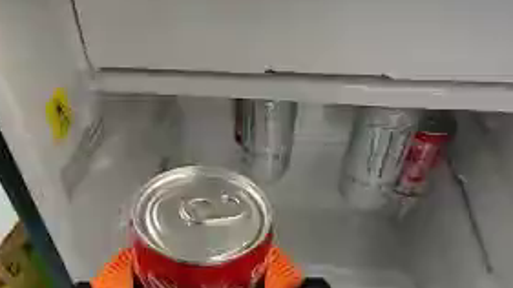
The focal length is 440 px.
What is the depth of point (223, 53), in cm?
27.4
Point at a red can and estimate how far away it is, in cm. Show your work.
Location: (203, 219)
Endpoints: (139, 280), (258, 280)
Size in pixels = 258 − 139 = 119 px
Physical size ≈ 4.6 cm
Depth = focal length × physical size / size in pixels = 440 × 4.6 / 119 = 17.0 cm
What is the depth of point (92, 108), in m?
0.34
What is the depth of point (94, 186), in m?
0.36
